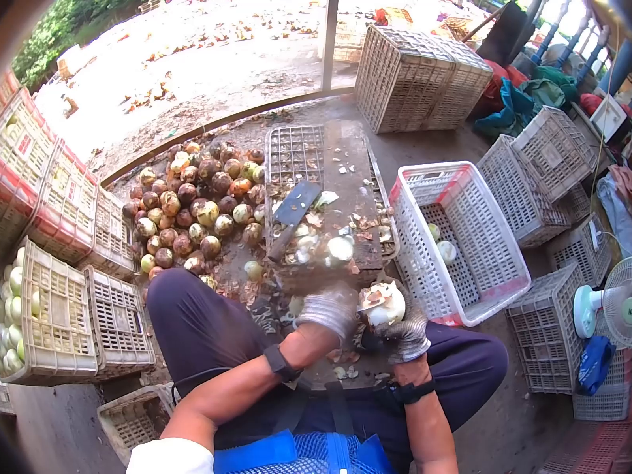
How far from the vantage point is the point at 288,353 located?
334mm

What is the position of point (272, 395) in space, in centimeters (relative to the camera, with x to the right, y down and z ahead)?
(-8.8, 30.1, 39.0)

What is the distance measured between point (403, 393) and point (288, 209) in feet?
1.64

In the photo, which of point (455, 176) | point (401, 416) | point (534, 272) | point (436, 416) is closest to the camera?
point (436, 416)

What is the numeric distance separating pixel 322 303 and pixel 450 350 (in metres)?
0.28

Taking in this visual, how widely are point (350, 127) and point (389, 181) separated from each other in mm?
372

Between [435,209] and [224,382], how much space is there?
100.4cm

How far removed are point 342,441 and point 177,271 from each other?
14.08 inches

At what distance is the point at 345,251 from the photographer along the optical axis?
57.1 cm

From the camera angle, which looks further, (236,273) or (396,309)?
(236,273)

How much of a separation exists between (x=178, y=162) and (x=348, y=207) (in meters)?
0.74

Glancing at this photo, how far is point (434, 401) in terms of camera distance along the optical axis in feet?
0.98

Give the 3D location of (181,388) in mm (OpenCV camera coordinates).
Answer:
(-250, 269, 328)

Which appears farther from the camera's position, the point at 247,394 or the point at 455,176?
the point at 455,176

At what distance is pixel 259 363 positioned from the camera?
0.33 meters

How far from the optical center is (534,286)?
0.81 m

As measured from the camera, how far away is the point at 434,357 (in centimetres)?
39.9

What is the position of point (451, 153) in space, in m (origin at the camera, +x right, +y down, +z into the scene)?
(0.764, -0.491, 1.175)

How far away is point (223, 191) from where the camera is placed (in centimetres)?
92.2

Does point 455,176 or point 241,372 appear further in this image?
point 455,176

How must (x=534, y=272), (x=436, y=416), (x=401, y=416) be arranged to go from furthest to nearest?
(x=534, y=272)
(x=401, y=416)
(x=436, y=416)

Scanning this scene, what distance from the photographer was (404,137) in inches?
45.51

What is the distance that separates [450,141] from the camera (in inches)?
47.43
